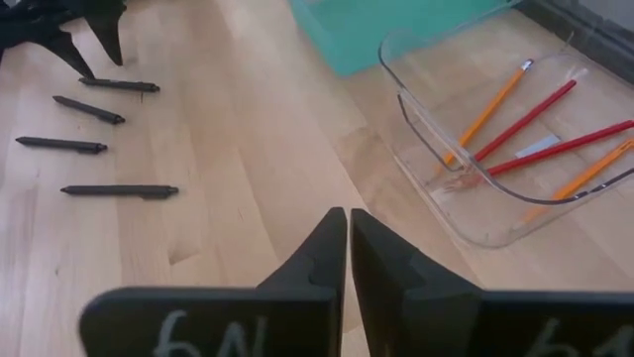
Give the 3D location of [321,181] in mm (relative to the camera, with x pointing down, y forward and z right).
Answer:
(3, 308, 5)

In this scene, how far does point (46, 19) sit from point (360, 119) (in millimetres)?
352

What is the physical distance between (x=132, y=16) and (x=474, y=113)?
55.2 centimetres

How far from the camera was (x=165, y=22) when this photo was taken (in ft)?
1.656

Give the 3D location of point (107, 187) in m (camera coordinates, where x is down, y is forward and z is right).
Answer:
(0.009, 0.340, -0.222)

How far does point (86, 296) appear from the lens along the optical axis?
0.940 ft

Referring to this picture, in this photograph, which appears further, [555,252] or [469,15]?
[469,15]

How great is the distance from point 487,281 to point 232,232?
0.215 meters

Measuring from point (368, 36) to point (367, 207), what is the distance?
0.610 ft

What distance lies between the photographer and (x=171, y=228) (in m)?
0.308

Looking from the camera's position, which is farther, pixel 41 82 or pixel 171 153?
pixel 41 82

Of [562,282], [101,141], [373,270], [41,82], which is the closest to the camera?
[373,270]

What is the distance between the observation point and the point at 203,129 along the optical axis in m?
0.369

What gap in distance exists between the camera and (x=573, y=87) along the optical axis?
316 millimetres

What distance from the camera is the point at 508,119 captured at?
0.310 meters

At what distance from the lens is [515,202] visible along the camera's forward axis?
26.8 centimetres

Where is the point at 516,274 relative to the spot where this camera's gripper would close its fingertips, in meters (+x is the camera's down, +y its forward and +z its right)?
(0.053, 0.131, 0.140)

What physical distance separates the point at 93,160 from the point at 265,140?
0.684ft

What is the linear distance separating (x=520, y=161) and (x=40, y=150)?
1.761 ft

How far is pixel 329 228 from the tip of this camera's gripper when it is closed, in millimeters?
20

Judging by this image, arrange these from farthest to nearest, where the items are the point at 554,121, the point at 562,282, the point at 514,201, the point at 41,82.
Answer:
the point at 41,82 → the point at 554,121 → the point at 514,201 → the point at 562,282

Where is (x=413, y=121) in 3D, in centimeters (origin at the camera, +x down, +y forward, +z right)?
(-5.8, 32.7, 9.8)

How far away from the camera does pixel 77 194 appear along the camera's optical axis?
1.145ft

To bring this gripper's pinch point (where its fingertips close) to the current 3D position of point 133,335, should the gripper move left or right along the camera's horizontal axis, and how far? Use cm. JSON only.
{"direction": "left", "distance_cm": 3.1}

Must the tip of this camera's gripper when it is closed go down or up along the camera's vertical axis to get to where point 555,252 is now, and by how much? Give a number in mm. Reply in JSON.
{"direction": "down", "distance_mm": 37}

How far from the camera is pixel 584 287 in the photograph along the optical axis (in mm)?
229

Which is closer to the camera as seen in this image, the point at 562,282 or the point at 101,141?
the point at 562,282
